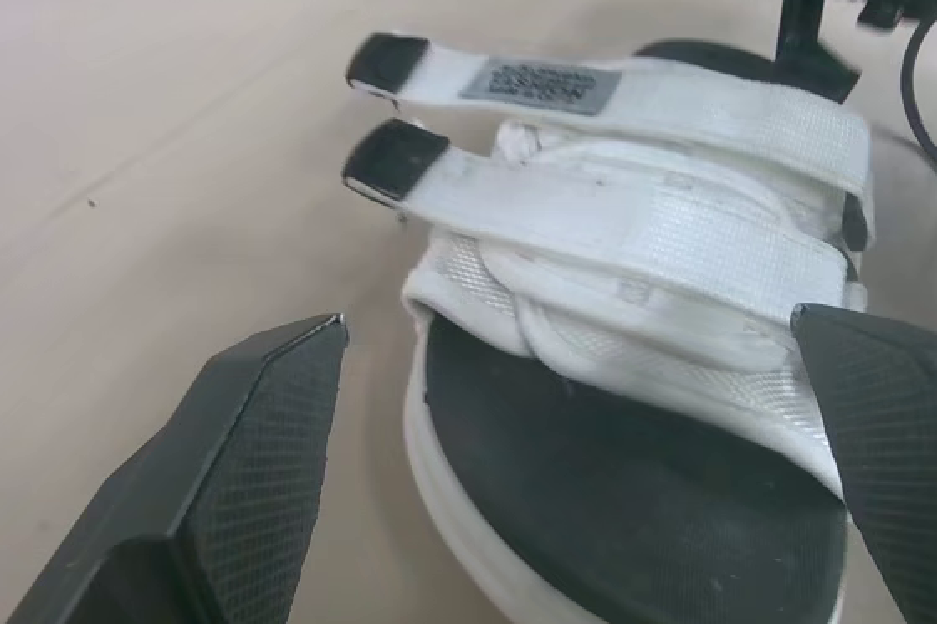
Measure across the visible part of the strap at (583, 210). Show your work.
Physical size ≈ 11.8 cm
Edges: (358, 146), (844, 284)
Size in pixels = sqrt((844 - 358)^2 + (284 - 146)^2) = 505 px
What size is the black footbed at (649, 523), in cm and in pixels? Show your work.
Physical size ≈ 7.8 cm
Edges: (438, 438), (836, 598)
Size in pixels = sqrt((836 - 438)^2 + (598 - 438)^2) = 429 px
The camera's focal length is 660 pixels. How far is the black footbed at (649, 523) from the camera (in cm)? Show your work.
Depth = focal length * physical size / size in pixels = 660 * 7.8 / 429 = 12.0 cm
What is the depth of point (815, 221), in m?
0.16
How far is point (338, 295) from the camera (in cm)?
19.8
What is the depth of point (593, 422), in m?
0.13
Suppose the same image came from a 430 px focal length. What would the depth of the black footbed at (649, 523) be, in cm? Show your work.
Depth = focal length * physical size / size in pixels = 430 * 7.8 / 429 = 7.8 cm
